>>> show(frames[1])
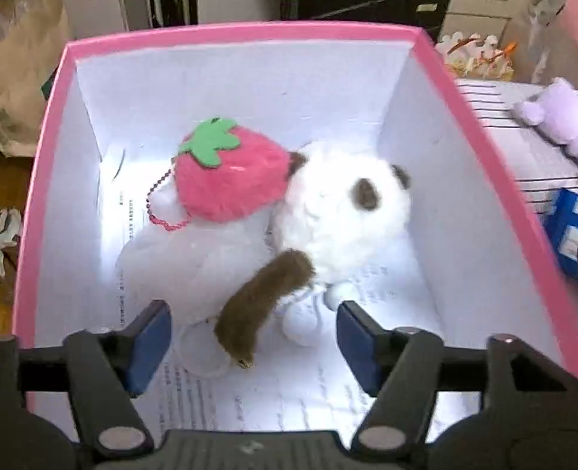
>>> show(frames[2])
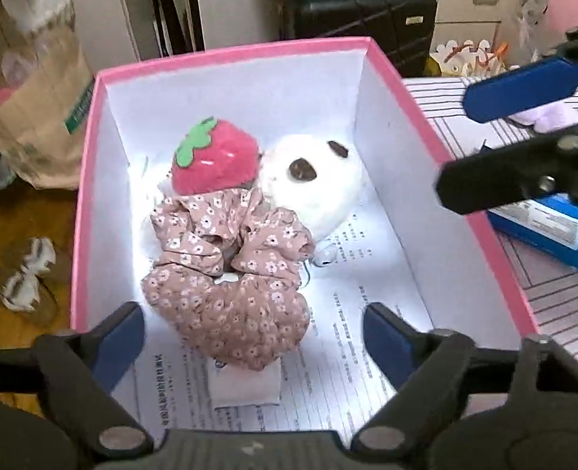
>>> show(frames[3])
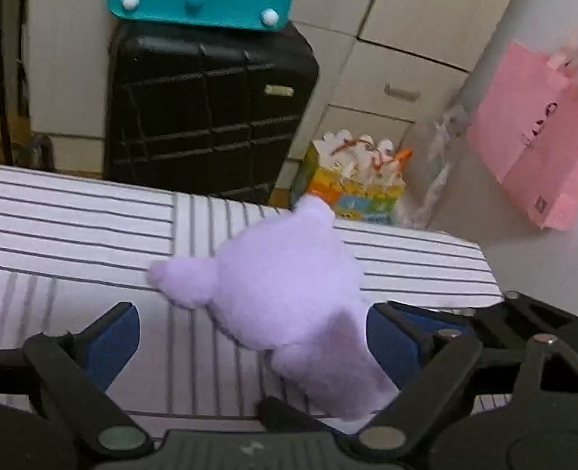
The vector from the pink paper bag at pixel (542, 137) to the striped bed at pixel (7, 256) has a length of 0.832 metres.
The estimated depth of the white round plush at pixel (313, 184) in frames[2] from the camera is 0.280 metres.
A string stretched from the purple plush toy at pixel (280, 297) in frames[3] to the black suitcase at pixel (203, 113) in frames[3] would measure 0.590 metres.
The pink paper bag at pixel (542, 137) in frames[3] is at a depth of 0.717 metres.
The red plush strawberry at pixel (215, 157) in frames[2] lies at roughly 0.272 metres from the camera.
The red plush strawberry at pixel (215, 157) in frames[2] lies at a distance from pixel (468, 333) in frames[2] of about 0.186 metres.
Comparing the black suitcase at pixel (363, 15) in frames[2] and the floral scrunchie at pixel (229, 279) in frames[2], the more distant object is the black suitcase.
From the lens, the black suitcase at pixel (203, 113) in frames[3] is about 0.710 metres away.
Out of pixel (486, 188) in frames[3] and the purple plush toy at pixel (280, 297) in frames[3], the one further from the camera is pixel (486, 188) in frames[3].
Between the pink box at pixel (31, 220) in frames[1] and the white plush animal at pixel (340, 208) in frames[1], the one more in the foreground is the pink box.
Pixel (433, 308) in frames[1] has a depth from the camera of 0.258 metres.
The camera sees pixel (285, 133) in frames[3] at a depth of 0.791 metres.
